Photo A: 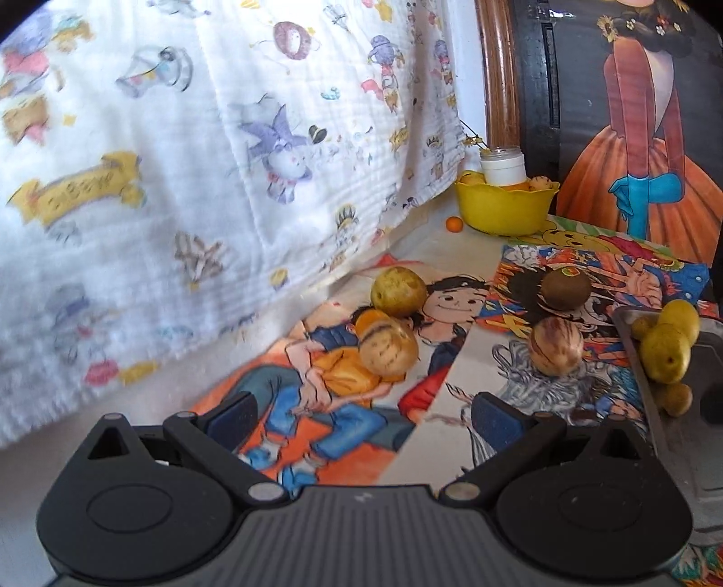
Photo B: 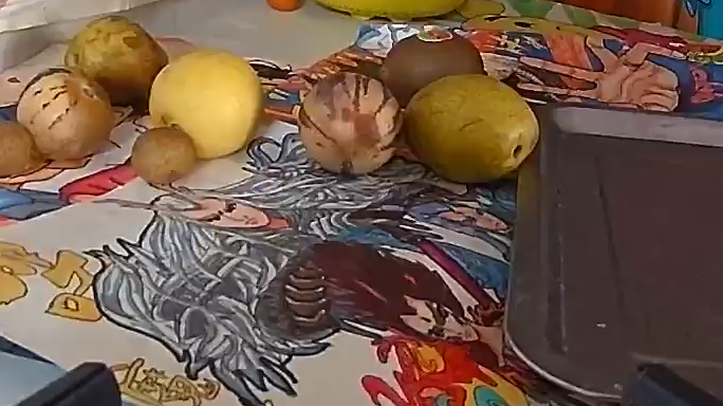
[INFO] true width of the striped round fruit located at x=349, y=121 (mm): 50
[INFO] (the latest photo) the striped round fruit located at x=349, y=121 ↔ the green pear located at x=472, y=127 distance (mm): 57
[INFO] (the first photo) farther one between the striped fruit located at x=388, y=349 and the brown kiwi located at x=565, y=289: brown kiwi
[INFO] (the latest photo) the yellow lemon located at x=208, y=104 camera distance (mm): 371
